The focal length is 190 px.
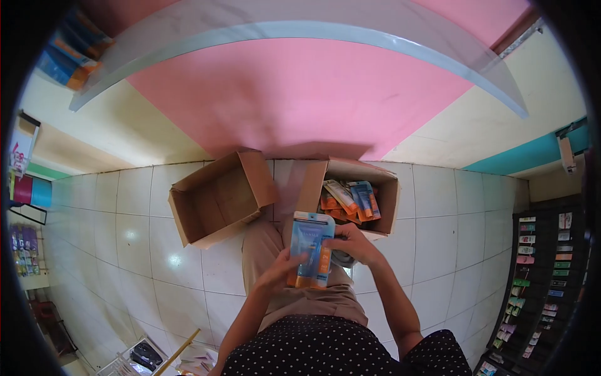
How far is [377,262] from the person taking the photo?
12.31 inches

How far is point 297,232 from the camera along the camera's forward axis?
0.360 meters

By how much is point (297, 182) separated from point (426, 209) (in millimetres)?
598

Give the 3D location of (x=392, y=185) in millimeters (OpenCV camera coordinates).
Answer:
(292, -31, 573)

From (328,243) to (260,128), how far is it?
1.121 ft

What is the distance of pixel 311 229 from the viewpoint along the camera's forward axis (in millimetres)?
355

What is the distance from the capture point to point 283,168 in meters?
0.746

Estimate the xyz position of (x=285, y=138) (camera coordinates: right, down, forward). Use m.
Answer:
(-0.049, -0.164, 0.552)

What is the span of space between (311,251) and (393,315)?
219mm

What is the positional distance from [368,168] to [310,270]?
36.3cm

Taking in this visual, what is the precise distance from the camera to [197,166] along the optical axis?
2.387 ft

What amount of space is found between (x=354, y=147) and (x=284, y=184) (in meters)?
0.297

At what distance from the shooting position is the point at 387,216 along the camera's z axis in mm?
561

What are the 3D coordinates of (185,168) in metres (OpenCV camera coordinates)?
(-0.503, -0.113, 0.721)

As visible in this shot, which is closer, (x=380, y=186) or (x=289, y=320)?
(x=289, y=320)

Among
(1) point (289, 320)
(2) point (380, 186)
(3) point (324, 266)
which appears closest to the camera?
(1) point (289, 320)

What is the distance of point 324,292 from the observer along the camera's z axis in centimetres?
44.9

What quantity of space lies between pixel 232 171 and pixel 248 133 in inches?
10.18

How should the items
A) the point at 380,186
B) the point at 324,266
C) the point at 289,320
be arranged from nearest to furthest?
the point at 289,320 < the point at 324,266 < the point at 380,186

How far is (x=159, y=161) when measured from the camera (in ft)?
2.238

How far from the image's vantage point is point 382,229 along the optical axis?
0.561 m
